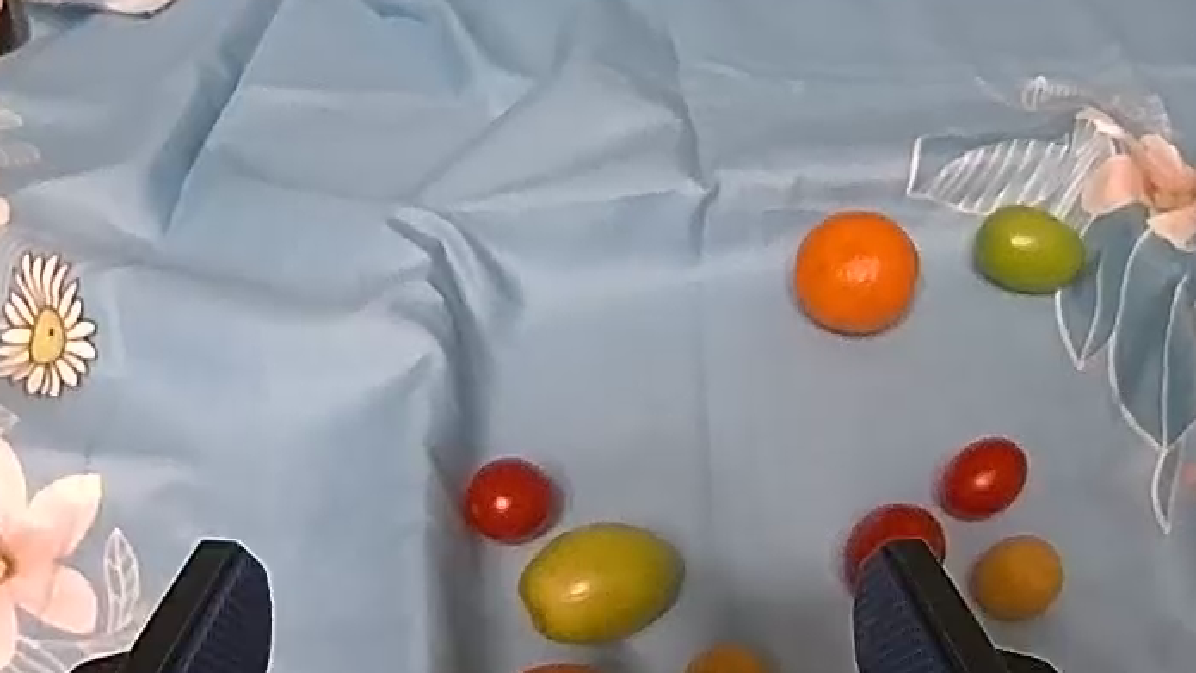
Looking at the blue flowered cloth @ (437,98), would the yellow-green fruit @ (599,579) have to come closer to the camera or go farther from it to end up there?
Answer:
farther
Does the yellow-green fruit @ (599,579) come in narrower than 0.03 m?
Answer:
Nope
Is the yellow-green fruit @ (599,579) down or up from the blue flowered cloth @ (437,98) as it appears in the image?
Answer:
down
